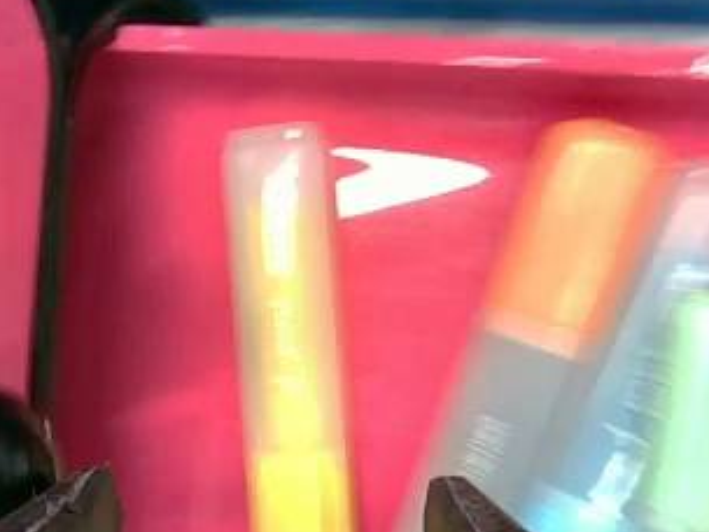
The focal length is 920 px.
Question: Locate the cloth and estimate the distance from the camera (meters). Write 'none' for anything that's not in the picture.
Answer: none

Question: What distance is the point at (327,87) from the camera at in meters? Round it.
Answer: Somewhere near 0.20 m.

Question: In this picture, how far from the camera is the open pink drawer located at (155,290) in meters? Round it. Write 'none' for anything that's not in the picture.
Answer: Depth: 0.22 m.

